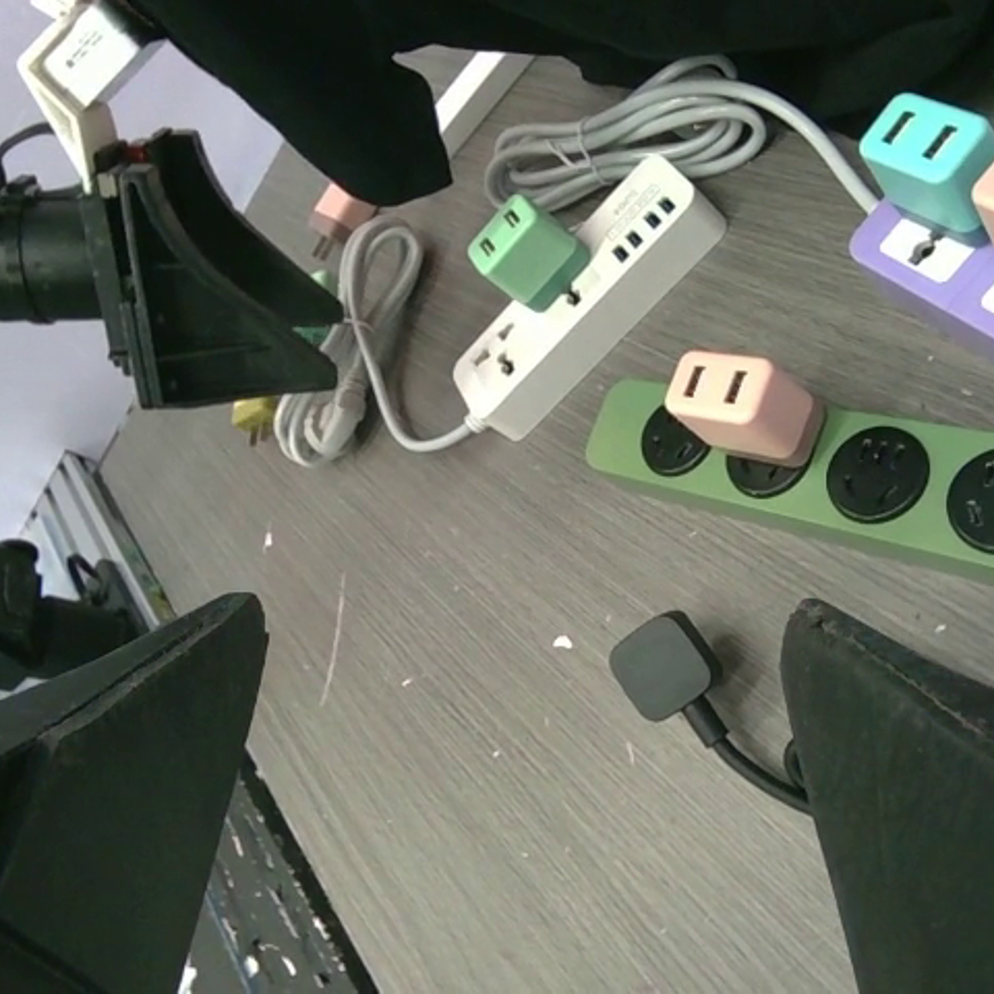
If the arm picks up objects in order from the left of the image to the right, which does it grab first, the teal plug located at (930, 145) or the pink plug located at (742, 404)?
=> the pink plug
Compared with the right side of the image, does the left side show less or more of the teal plug located at (930, 145)?
=> less
If the camera pans right, will the pink plug located at (742, 404) drift toward the middle of the frame?
=> yes
